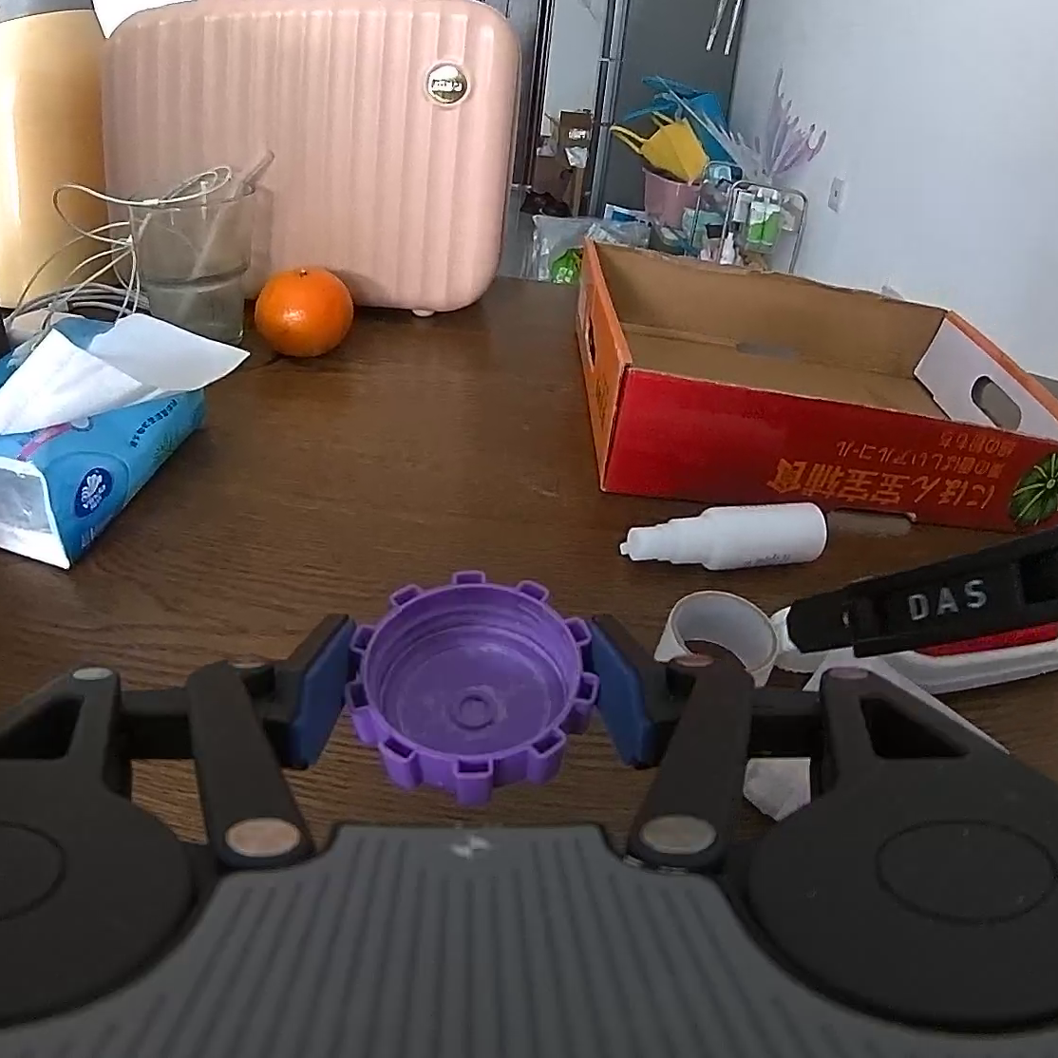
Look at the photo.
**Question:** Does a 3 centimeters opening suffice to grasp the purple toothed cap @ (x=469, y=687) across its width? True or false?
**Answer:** False

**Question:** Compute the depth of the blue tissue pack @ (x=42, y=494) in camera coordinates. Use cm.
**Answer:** 24.6

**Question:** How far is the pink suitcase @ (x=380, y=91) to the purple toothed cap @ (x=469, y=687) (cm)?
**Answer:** 40.0

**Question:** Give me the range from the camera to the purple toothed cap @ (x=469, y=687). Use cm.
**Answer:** 14.5

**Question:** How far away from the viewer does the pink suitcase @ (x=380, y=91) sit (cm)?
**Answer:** 41.8

